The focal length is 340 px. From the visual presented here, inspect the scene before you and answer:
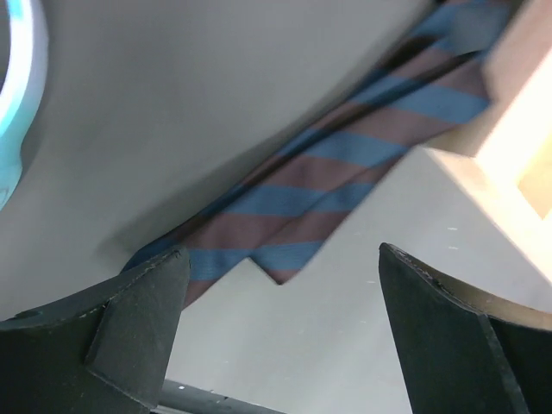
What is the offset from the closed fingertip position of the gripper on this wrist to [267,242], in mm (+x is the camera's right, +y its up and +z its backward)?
(-9, -3, -67)

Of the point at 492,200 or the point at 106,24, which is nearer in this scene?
the point at 106,24

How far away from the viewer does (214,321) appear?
0.247 m

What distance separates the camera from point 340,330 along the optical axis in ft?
0.971

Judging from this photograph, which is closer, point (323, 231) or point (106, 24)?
point (106, 24)

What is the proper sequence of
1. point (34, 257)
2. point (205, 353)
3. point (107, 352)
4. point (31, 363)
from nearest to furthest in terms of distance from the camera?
point (31, 363) → point (107, 352) → point (34, 257) → point (205, 353)

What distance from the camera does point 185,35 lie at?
0.185 m

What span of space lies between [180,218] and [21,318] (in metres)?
0.145

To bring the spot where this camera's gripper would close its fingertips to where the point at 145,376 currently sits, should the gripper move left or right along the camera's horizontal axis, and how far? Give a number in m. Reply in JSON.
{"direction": "left", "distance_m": 0.043}

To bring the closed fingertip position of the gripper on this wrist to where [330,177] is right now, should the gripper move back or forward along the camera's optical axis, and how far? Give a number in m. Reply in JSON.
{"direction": "forward", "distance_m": 0.069}

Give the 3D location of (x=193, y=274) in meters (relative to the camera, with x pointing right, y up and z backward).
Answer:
(-0.050, -0.039, -0.194)

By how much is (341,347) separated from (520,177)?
22.7cm

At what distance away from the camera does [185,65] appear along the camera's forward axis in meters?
0.189

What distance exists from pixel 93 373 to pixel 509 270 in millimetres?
407

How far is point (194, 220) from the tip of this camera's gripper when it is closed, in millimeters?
78

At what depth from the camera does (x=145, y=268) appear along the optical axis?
0.365 feet

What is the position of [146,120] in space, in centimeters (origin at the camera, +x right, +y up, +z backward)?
(-7.6, 5.0, -19.0)

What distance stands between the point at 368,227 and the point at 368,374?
0.159 metres

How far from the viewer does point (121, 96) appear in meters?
0.182

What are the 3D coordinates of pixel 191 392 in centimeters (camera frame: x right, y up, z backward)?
(-7.2, -14.9, -26.9)

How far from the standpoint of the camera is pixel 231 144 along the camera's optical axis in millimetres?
212

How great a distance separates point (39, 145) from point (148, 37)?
8.1cm

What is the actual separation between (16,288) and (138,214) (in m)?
0.080

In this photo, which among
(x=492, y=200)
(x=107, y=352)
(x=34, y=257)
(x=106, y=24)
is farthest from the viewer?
(x=492, y=200)

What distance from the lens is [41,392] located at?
64 mm

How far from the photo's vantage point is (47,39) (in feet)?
0.523

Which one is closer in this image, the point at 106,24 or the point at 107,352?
the point at 107,352
